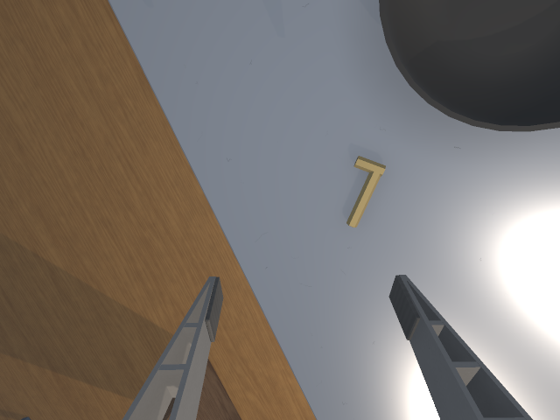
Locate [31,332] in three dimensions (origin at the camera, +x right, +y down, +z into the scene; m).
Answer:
(-1.501, 0.736, 1.640)

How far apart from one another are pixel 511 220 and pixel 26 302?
2.214m

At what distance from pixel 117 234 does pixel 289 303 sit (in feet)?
4.452

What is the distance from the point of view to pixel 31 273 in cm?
152.0

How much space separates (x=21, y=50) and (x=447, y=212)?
1756 mm

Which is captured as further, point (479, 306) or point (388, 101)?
point (479, 306)

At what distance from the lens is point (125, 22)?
213 mm

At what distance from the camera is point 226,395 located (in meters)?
1.423

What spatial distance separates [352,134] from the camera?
0.200 meters

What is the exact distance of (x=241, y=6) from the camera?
0.194m

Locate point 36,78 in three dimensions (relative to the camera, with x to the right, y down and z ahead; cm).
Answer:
(-109.0, -58.9, 121.7)

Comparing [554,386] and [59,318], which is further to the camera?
[59,318]

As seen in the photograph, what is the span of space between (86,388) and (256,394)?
3.625ft

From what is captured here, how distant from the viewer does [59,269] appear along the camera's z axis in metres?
1.471

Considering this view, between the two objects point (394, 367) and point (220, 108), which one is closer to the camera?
point (220, 108)

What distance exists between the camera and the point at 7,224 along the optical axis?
146.6cm

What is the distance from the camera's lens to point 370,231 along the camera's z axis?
0.703 ft
